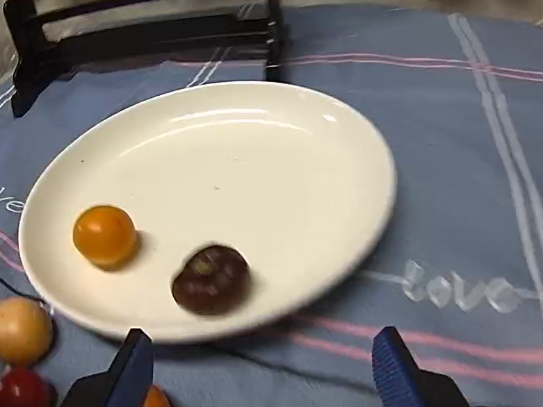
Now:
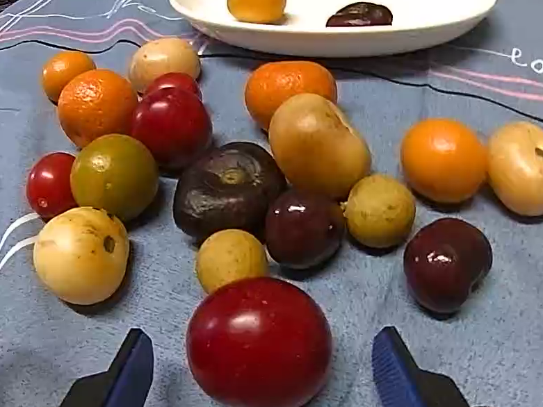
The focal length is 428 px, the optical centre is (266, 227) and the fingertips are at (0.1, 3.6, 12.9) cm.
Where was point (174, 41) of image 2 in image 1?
[25, 300]
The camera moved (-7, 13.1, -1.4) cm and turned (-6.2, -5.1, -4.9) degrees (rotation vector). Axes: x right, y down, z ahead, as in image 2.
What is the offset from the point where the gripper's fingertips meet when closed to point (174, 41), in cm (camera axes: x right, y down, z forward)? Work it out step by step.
Same point in image 1: (25, 300)
Lens distortion: too large to triangulate
Depth by eye: about 24.8 cm
Right of the camera: about -5.8 cm
Down from the camera: about -11.8 cm
Offset = (right, down, depth) - fingertips = (-5.8, -11.8, 24.8) - (0.1, 3.6, 12.9) = (-5.9, -15.4, 11.9) cm
Between the fingers? no
